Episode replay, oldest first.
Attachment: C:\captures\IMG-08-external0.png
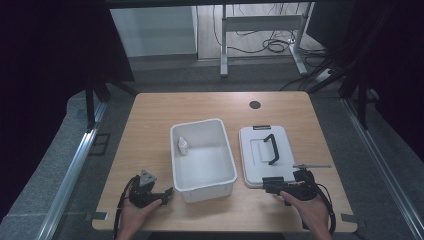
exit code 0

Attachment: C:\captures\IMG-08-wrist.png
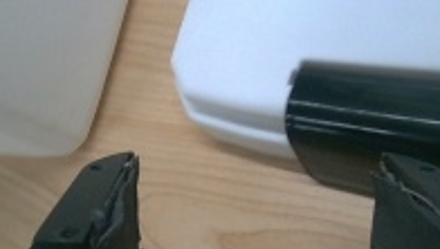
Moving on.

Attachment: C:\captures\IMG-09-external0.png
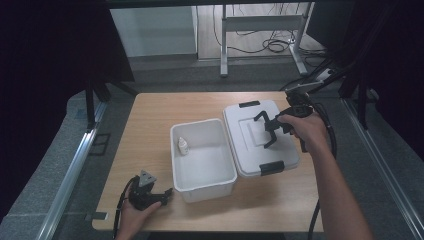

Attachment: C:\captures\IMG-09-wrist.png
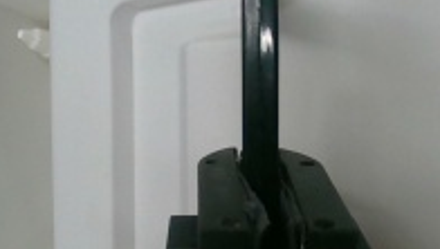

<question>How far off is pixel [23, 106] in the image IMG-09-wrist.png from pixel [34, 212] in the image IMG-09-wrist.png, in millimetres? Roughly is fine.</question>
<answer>83</answer>
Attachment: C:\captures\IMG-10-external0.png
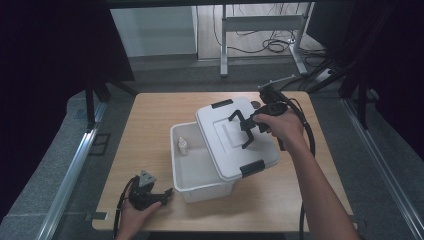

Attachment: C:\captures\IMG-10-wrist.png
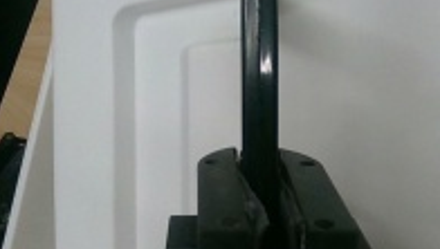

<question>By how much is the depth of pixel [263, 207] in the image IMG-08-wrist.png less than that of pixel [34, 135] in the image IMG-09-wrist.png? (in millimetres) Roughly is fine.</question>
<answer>213</answer>
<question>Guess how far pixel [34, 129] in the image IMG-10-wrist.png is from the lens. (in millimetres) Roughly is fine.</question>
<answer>304</answer>
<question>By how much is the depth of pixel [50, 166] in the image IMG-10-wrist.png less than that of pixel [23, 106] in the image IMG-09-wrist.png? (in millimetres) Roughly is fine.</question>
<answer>59</answer>
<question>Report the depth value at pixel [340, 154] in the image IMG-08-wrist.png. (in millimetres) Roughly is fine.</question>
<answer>132</answer>
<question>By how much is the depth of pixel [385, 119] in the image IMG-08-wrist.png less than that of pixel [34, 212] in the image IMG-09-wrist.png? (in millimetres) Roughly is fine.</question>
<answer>256</answer>
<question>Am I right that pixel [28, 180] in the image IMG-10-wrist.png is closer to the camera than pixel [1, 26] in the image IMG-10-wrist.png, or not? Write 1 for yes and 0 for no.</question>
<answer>1</answer>
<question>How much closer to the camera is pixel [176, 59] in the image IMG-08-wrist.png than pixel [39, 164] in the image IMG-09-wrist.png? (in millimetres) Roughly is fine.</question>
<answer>212</answer>
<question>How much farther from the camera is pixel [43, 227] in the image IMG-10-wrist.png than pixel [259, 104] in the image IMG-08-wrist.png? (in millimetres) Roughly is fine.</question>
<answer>169</answer>
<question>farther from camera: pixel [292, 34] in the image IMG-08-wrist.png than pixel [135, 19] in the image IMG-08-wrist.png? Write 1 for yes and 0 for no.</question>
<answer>0</answer>
